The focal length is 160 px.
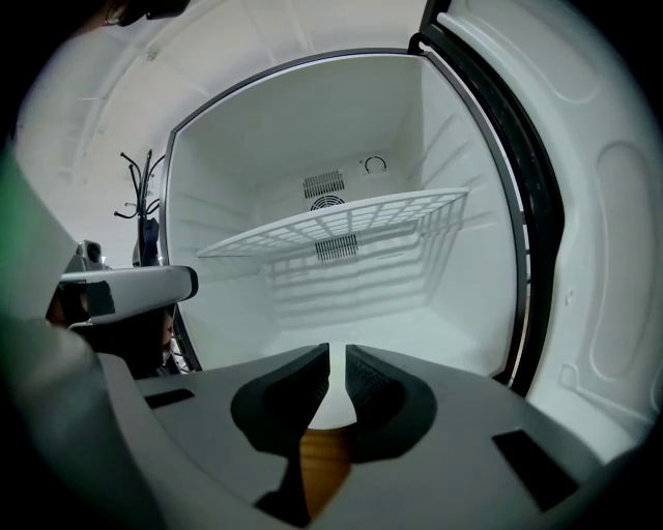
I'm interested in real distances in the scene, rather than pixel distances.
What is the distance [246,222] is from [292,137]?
19.8 cm

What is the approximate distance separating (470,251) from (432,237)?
0.10 meters

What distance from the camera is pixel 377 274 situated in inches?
12.89

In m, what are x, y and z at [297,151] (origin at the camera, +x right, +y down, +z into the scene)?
(-0.074, -0.242, 0.285)

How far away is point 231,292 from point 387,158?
0.42 m

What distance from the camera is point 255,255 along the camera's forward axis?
31.8cm

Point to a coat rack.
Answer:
(140, 196)

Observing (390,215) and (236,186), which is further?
(236,186)

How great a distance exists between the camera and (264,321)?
314mm

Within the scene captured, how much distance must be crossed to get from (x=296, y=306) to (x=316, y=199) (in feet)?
0.82

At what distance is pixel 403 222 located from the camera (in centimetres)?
30.2

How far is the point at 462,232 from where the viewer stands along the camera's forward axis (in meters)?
0.17

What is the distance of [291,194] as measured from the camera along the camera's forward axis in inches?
13.37

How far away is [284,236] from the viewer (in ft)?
0.70

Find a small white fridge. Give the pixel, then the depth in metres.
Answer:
(342,311), 0.339 metres

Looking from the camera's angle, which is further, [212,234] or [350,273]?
[350,273]

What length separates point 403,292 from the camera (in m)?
0.32

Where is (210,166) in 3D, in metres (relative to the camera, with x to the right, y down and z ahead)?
(-0.221, -0.181, 0.212)

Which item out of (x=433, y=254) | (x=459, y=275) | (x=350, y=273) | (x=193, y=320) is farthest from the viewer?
(x=350, y=273)

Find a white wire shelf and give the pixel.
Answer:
(342, 229)
